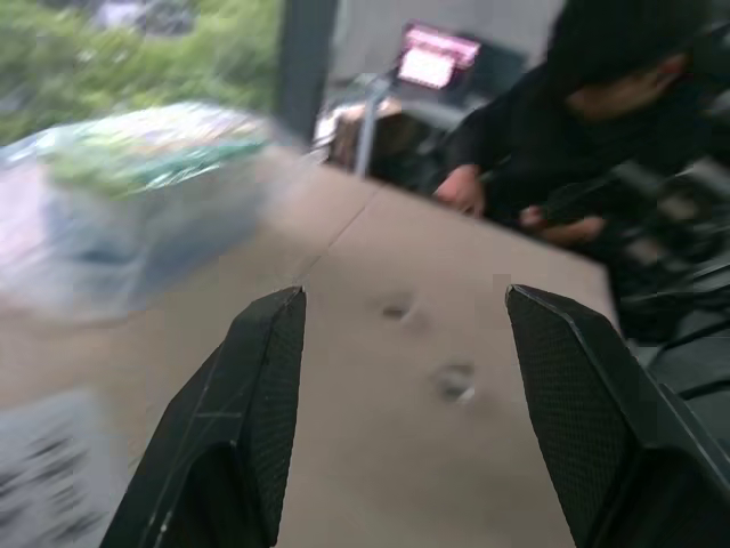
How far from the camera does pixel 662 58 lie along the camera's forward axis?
81.7 cm

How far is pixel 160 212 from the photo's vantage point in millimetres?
382

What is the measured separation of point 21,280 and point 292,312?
0.338 meters

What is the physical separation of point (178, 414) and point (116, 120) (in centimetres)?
43.8

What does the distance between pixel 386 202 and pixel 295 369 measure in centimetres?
61.7

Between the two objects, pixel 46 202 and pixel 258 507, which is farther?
pixel 46 202

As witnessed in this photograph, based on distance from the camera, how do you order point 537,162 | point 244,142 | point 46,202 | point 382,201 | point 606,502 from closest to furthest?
point 606,502, point 46,202, point 244,142, point 382,201, point 537,162

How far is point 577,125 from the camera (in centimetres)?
87.6

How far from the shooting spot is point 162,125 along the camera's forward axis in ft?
1.409

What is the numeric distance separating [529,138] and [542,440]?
0.914 meters

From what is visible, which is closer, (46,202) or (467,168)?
(46,202)

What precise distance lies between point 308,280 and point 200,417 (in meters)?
0.431

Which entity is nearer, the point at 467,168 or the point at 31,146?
the point at 31,146

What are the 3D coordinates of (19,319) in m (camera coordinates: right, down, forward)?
(-0.286, 0.036, 0.361)

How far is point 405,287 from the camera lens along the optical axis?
517mm

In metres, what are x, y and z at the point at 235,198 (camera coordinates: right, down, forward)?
(-0.135, -0.078, 0.454)

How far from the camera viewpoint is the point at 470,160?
0.957 meters

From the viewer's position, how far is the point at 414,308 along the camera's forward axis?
488 millimetres

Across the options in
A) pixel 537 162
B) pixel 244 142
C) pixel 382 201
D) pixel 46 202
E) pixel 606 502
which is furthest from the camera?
pixel 537 162

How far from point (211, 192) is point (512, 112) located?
0.713 metres

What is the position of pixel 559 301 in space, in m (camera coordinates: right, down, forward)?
(0.035, 0.005, 0.084)

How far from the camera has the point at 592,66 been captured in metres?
0.836

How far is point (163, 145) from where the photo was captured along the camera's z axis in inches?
15.57
